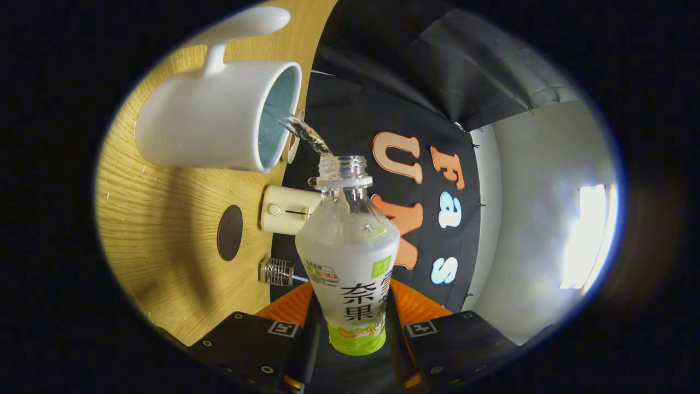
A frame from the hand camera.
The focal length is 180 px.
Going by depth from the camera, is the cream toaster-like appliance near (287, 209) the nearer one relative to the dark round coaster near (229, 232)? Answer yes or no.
no
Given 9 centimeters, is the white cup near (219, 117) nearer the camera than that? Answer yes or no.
yes
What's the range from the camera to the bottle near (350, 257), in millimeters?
77 millimeters
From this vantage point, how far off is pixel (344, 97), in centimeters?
78.2 centimeters
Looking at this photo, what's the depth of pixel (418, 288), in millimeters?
796 millimeters
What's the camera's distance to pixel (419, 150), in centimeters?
91.0 centimeters
